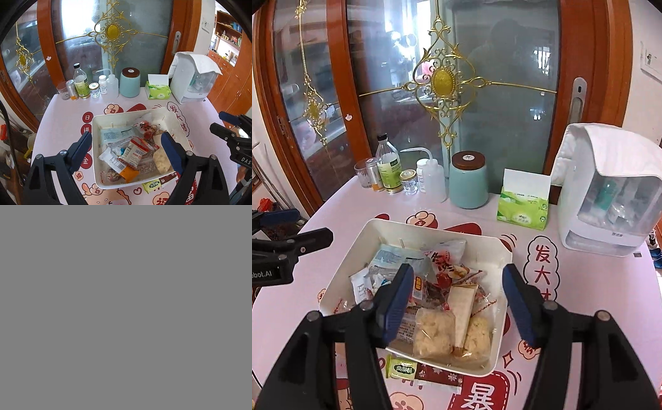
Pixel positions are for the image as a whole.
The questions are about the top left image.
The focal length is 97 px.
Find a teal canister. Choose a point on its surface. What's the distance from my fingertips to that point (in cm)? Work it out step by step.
Where the fingertips would meet: at (125, 132), depth ≈ 13.1 cm
Teal canister: at (130, 82), depth ≈ 44.8 cm
Forward = object depth - fingertip depth = 44.8 - 13.1 = 31.7 cm
Right of the fingertips ≈ 2.3 cm
Down from the fingertips ≈ -15.1 cm
Straight-line distance = √(forward² + right² + down²) = √(31.7² + 2.3² + (-15.1)²) = 35.2 cm
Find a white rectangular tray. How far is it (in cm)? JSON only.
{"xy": [97, 142], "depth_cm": 30.7}
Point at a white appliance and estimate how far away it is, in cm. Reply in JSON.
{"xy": [193, 78], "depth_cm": 36.8}
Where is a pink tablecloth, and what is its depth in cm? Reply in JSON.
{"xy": [63, 113], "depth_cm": 43.3}
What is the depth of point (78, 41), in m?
0.353
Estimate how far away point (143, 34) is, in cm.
37.8
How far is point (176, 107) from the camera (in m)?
0.485
